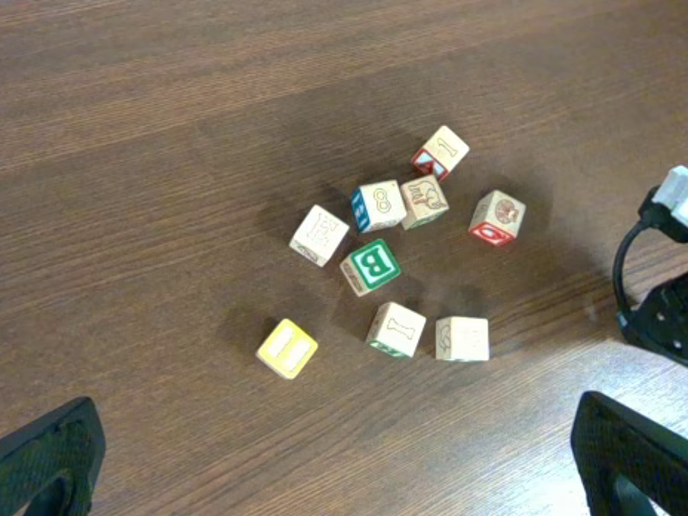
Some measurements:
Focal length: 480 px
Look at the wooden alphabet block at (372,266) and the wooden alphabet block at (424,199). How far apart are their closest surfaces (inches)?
1.3

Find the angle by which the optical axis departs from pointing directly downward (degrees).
19

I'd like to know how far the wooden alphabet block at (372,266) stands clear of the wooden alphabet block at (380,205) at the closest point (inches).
0.5

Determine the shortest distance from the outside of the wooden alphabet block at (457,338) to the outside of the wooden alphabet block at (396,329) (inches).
0.7

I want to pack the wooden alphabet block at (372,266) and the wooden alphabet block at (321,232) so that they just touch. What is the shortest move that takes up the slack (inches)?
0.4

